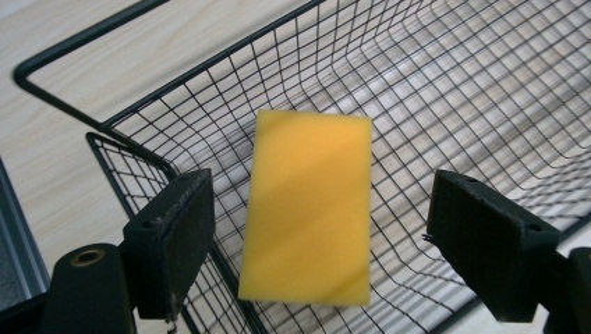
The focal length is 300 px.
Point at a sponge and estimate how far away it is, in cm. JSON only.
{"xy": [307, 208], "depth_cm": 16.8}
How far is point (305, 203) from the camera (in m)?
0.168
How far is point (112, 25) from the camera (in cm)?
9.8
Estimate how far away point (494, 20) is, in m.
0.227
